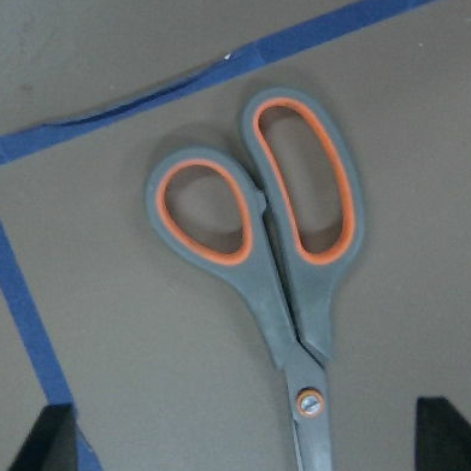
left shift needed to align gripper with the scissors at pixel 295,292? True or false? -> False.
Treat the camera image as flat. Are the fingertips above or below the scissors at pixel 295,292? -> The fingertips appear below the scissors at pixel 295,292 in the camera image.
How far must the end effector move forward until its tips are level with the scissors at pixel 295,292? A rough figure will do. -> 5 centimetres along the approach axis.
